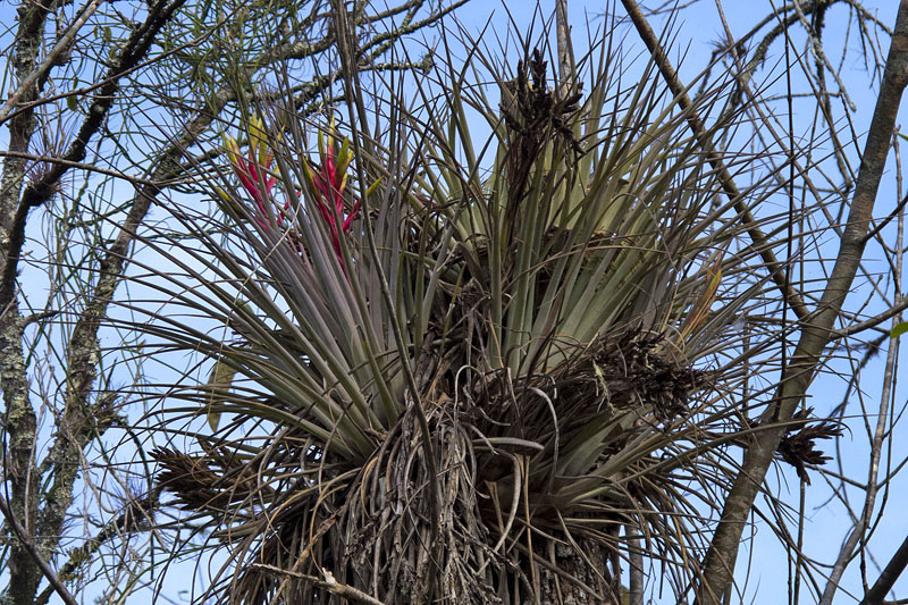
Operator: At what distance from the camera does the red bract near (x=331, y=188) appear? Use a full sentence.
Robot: The camera sees the red bract near (x=331, y=188) at a depth of 1.72 m.
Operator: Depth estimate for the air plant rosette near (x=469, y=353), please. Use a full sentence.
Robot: The range from the camera to the air plant rosette near (x=469, y=353) is 1.64 m.
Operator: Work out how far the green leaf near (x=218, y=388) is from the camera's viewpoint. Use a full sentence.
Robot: The camera is separated from the green leaf near (x=218, y=388) by 1.78 m.
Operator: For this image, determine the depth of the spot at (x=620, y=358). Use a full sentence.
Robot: In this image, the depth of the spot at (x=620, y=358) is roughly 1.56 m.
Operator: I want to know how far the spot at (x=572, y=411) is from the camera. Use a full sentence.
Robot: The spot at (x=572, y=411) has a depth from the camera of 1.62 m.
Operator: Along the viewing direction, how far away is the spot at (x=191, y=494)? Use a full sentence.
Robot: In this image, the depth of the spot at (x=191, y=494) is roughly 1.78 m.
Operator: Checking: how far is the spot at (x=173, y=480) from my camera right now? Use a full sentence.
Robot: The photo places the spot at (x=173, y=480) at a depth of 1.77 m.
